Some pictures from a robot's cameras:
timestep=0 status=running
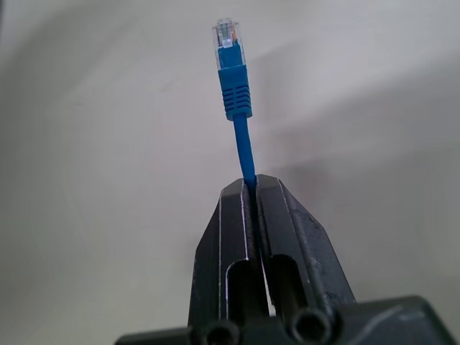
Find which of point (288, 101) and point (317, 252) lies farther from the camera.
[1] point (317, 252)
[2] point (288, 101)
[2]
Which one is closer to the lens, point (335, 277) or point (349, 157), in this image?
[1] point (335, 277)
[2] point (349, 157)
[1]
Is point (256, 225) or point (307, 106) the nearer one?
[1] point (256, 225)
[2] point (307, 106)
[1]
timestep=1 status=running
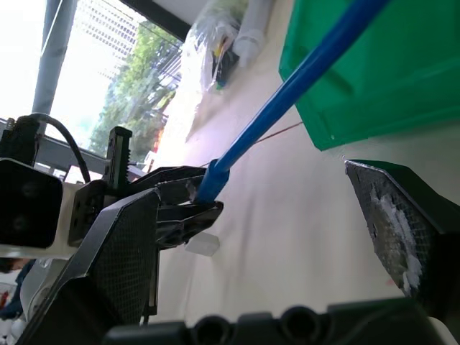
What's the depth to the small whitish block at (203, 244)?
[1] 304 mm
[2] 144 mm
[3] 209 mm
[1]
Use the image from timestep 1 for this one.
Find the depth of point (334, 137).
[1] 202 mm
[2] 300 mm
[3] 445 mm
[1]
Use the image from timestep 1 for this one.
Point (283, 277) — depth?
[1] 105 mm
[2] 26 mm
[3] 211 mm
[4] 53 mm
[3]
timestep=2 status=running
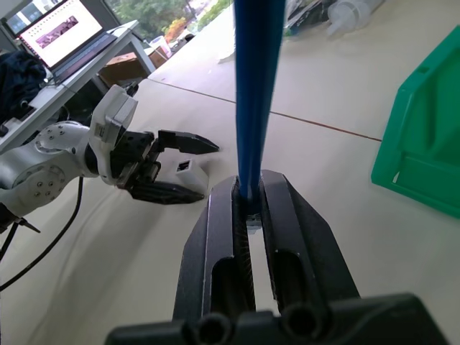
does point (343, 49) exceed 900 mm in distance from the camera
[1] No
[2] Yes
[1]
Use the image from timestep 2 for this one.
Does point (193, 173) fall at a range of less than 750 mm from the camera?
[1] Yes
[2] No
[1]
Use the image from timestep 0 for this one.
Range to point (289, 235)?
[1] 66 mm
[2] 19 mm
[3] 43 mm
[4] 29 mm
[1]
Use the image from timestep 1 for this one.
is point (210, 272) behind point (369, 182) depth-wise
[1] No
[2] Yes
[2]
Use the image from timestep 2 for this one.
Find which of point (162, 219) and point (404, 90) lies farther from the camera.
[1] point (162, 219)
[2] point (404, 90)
[1]
